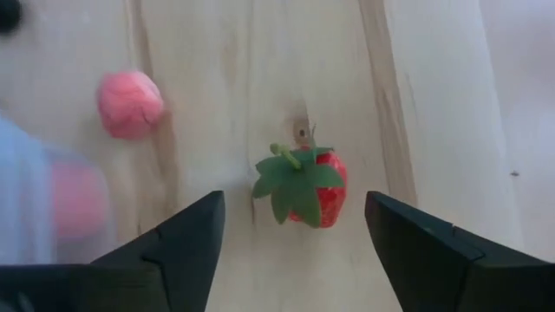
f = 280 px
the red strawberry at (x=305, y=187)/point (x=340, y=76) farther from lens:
point (x=340, y=76)
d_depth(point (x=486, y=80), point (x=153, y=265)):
7.5 cm
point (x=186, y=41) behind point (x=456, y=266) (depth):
7.5 cm
